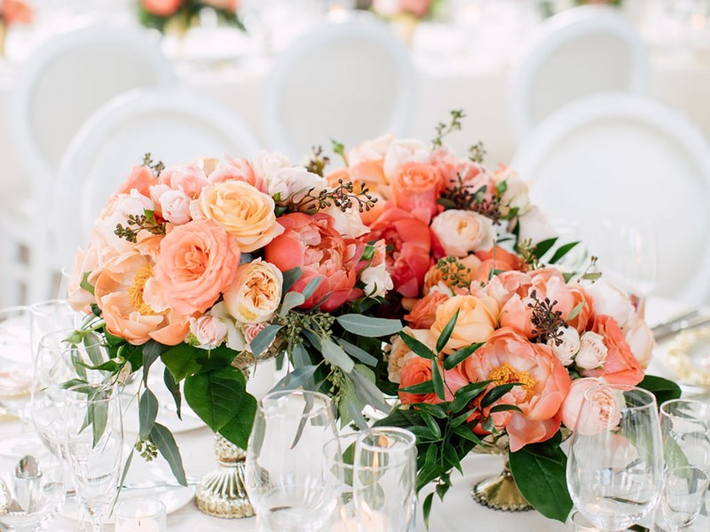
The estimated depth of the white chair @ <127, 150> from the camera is 9.9 ft.
